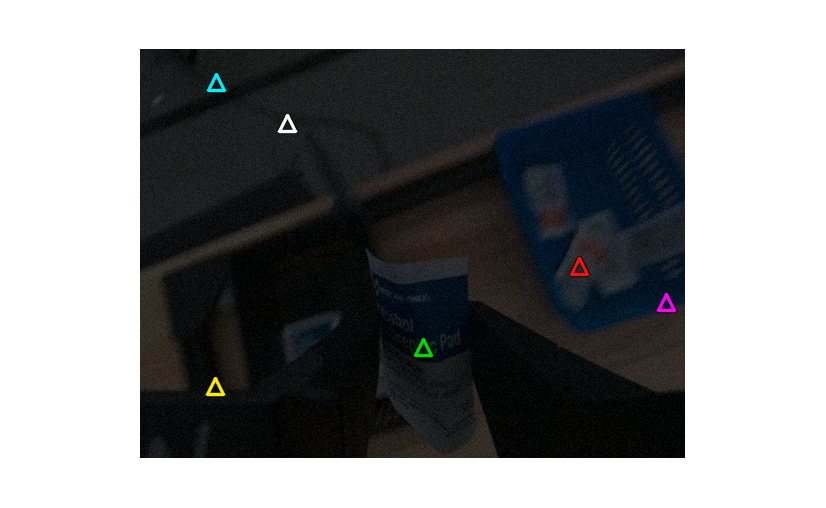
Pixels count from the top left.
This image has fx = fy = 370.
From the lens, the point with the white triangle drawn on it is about 133 cm away.
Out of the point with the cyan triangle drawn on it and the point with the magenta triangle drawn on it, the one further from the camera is the point with the cyan triangle drawn on it.
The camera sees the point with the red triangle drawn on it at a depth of 29 cm.
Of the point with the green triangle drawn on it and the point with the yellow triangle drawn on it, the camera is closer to the point with the green triangle drawn on it.
